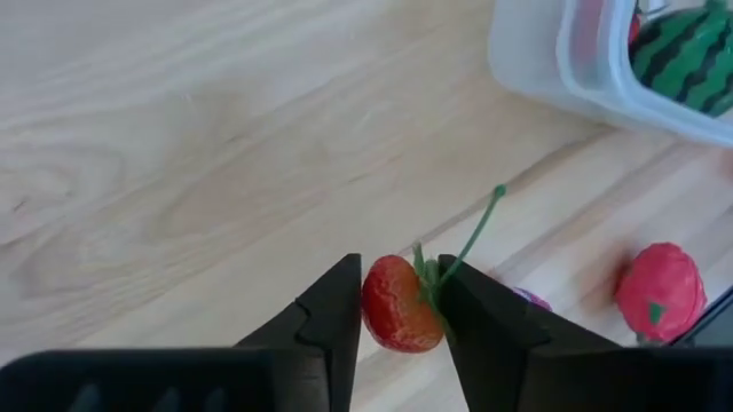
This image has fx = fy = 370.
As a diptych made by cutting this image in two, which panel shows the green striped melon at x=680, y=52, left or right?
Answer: right
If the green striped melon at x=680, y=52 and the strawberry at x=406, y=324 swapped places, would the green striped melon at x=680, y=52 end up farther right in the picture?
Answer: no
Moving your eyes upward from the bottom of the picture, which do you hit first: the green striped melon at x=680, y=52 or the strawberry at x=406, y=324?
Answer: the strawberry
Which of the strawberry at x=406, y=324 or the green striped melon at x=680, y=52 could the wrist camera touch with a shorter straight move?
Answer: the strawberry
